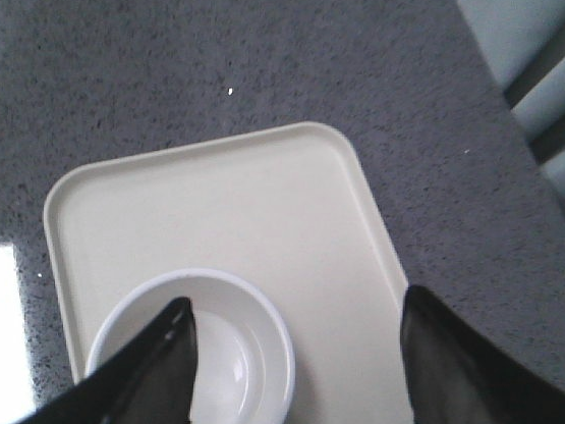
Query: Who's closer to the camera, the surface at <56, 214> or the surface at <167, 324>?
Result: The surface at <167, 324>
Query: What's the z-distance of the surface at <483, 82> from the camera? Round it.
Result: 18 inches
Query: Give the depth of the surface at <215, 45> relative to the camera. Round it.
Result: 16 inches
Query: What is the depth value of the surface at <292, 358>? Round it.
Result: 11 inches
